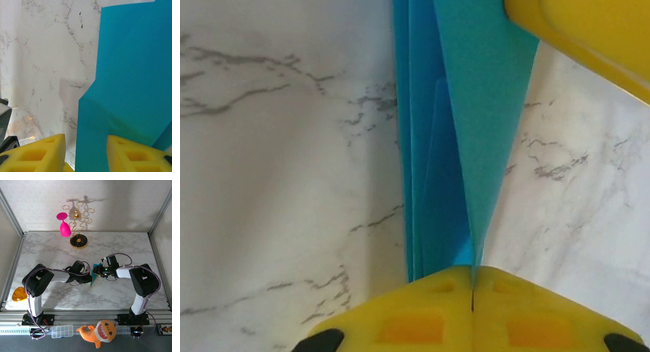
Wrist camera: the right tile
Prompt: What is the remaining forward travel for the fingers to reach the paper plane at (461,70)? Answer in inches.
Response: 0.2 inches.

